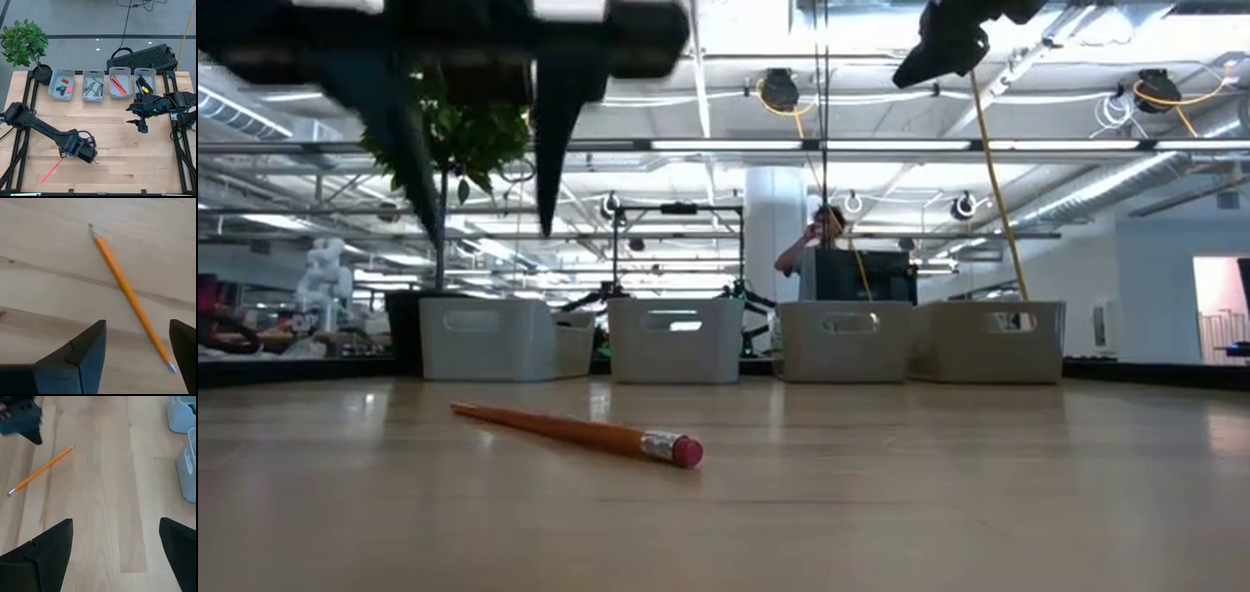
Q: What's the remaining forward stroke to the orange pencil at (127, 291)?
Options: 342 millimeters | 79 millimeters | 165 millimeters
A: 79 millimeters
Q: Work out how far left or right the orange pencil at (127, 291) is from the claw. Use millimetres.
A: Left: 6 millimeters
